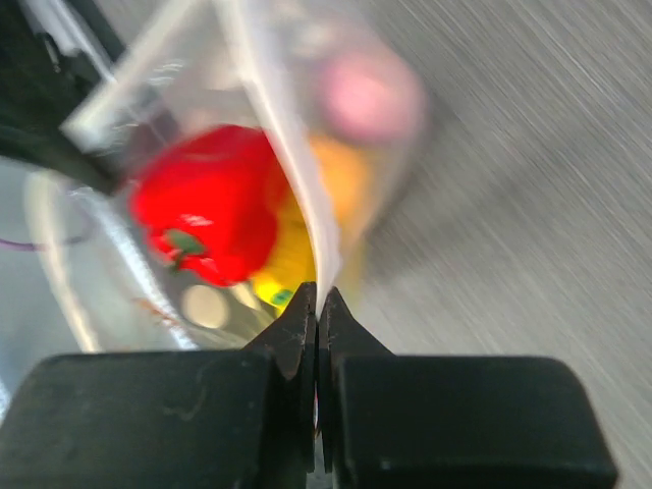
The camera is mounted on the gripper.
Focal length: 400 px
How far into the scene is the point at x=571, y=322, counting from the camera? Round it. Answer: 34 centimetres
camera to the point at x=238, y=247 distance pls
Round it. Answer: 20 centimetres
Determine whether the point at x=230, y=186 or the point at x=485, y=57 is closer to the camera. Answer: The point at x=230, y=186
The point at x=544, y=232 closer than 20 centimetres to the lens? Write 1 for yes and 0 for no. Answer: 0
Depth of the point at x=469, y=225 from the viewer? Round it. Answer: 36 centimetres
